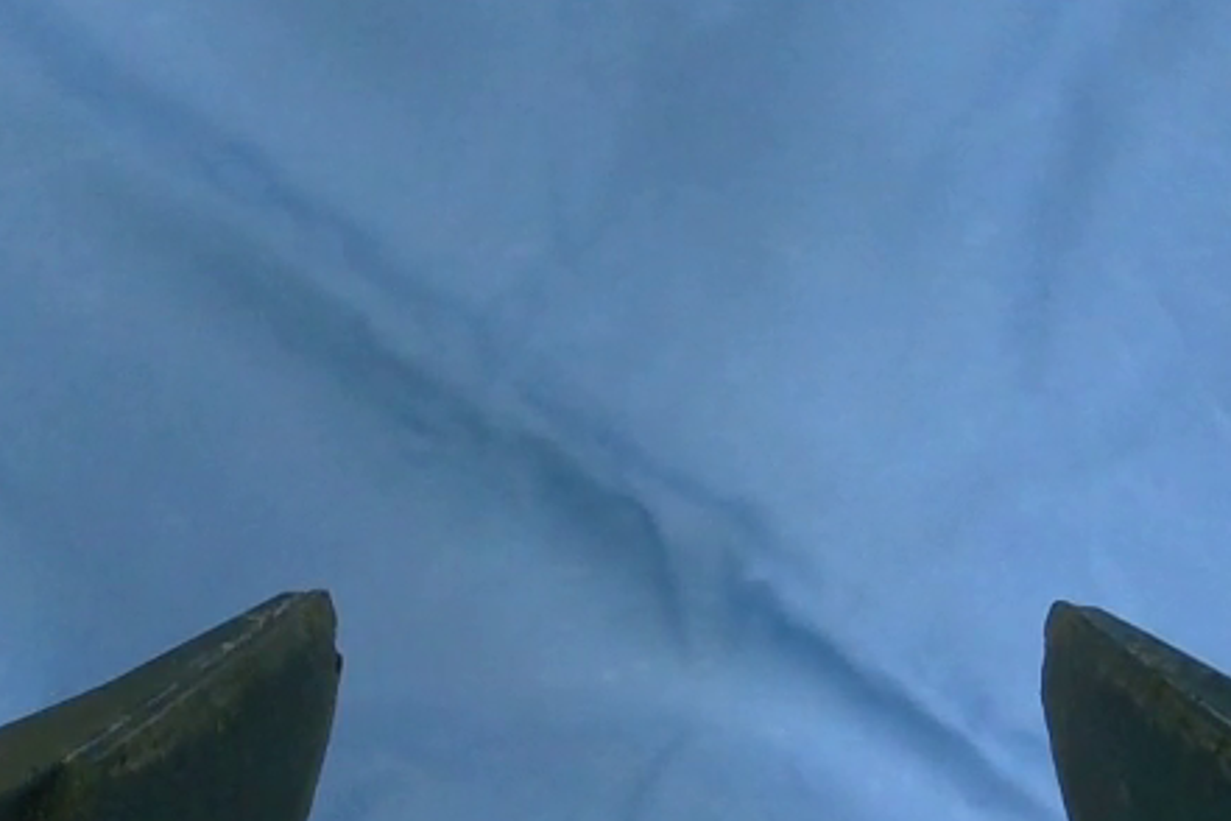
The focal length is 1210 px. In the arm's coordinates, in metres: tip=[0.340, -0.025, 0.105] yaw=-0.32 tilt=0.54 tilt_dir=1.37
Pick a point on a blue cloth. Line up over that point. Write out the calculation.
Blue cloth: pixel (710, 241)
Spot straight below the gripper: (724, 422)
Error right in the picture ≈ -0.003 m
Error up in the picture ≈ 0.034 m
Picture right, in the arm's axes = (cos(yaw), sin(yaw)) = (cos(-0.32), sin(-0.32)) = (0.949, -0.315)
Picture up, in the arm's axes = (-sin(yaw), cos(yaw)) = (0.315, 0.949)
Move = error right * picture right + error up * picture up = -0.003 * (0.949, -0.315) + 0.034 * (0.315, 0.949) = (0.008, 0.033) m
Goal = tip + move = (0.340, -0.025) + (0.008, 0.033) = (0.348, 0.008) m
Length of the move = sqrt(0.008^2 + 0.033^2) = 0.034 m
Lined up to begin with (within 0.02 m)? 0.034 >= 0.02, so no
